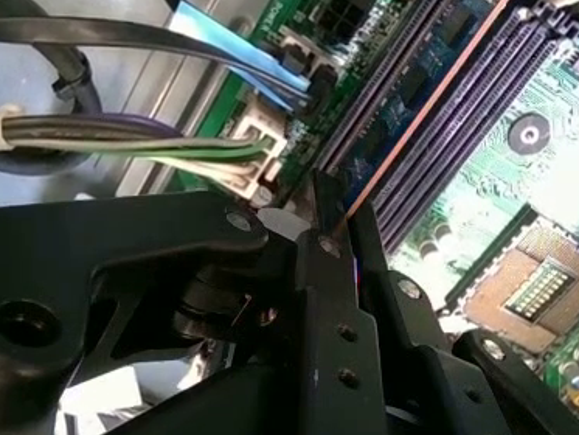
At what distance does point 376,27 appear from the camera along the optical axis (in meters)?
0.158

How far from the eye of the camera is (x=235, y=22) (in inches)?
6.61

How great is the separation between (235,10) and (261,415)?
0.120 metres

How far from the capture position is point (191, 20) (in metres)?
0.145

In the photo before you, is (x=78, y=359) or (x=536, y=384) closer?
(x=78, y=359)

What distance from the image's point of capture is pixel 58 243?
0.271 ft

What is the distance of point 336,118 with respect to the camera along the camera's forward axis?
0.553 feet

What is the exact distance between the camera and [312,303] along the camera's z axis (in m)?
0.098

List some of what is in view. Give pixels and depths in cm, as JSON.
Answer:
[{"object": "ram", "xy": [418, 93], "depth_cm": 16.2}]

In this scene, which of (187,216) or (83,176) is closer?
(187,216)

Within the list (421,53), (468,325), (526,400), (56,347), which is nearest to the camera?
(56,347)

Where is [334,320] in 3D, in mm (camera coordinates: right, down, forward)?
(7, 16, 93)

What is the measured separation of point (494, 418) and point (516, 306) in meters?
0.122

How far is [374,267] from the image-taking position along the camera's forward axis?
0.132 m

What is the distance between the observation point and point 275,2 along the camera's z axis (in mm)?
159

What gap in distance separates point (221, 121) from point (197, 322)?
0.081 meters

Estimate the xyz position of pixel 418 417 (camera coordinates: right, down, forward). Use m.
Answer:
(0.019, 0.030, 0.089)
